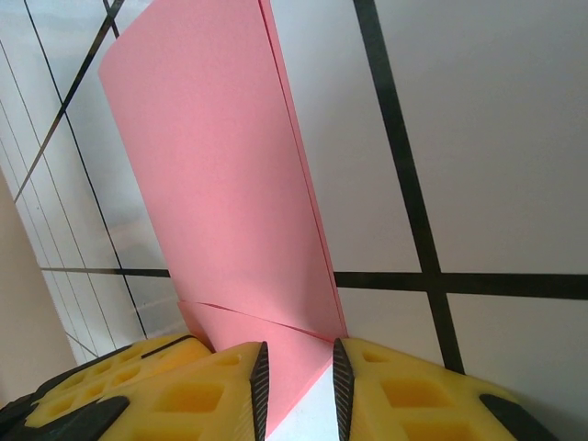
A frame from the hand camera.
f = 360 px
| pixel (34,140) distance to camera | 28.8 cm |
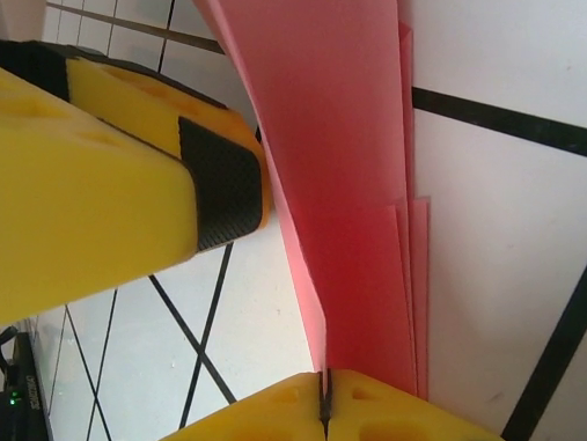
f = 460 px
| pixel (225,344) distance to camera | 14.8 cm |
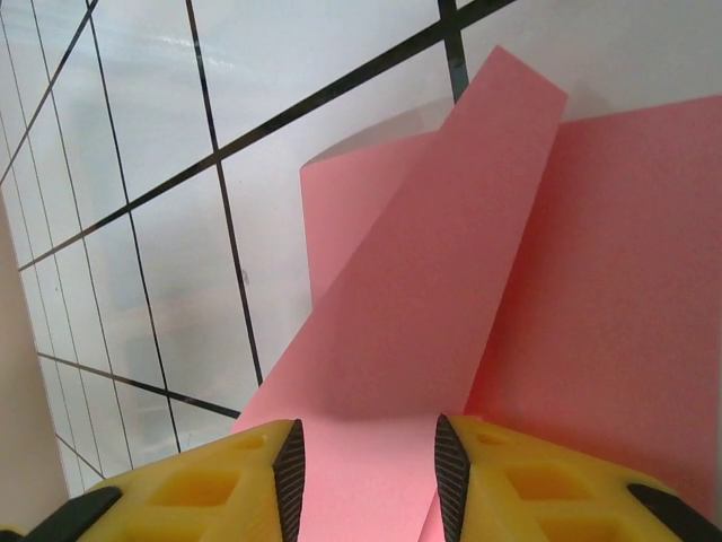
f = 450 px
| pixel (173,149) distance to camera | 18.3 cm |
